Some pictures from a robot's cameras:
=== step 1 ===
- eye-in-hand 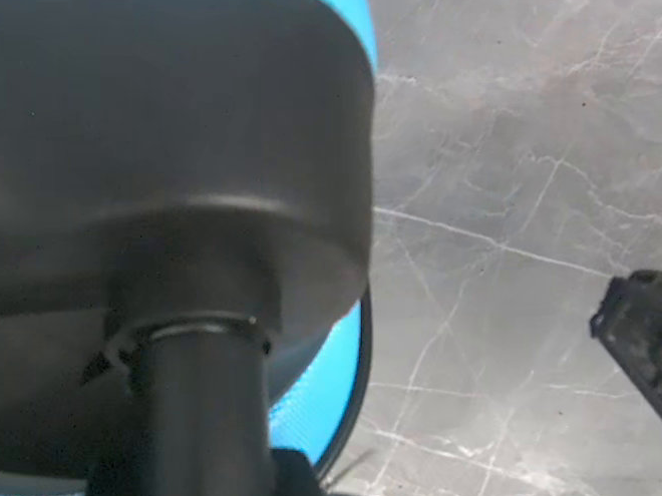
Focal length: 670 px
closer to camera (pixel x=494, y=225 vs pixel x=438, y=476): pixel x=438, y=476
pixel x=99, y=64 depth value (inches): 3
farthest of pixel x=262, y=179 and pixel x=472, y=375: pixel x=472, y=375
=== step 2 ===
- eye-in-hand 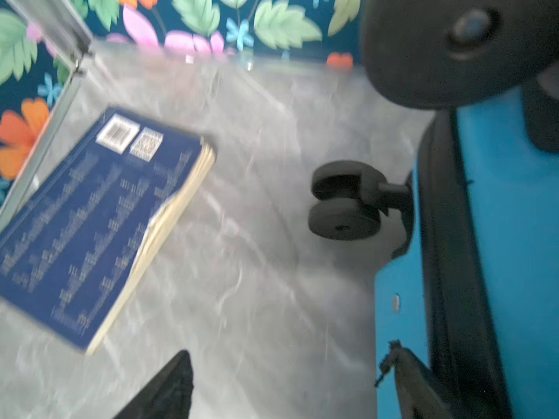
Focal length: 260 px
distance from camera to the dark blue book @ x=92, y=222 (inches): 9
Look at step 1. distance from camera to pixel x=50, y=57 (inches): 3
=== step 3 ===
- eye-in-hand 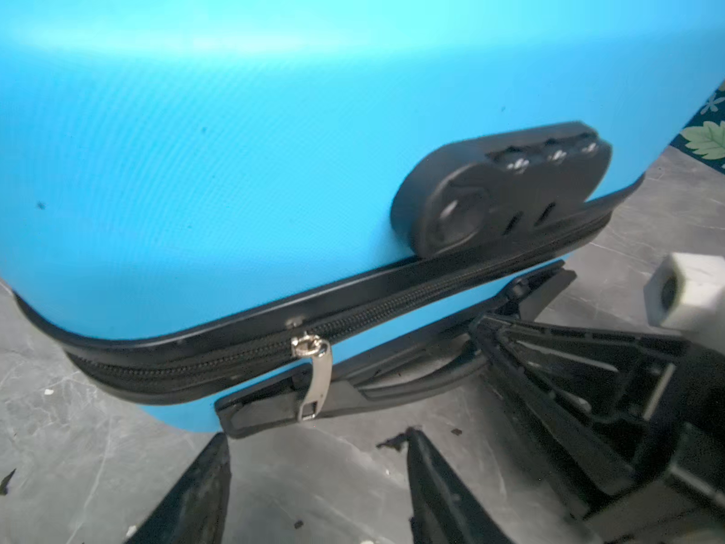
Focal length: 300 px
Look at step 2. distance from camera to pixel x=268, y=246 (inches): 9
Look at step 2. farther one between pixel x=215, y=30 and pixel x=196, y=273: pixel x=215, y=30
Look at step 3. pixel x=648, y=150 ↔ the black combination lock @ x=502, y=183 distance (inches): 4
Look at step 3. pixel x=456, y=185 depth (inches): 3
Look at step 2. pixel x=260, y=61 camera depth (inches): 12
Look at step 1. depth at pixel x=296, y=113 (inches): 3
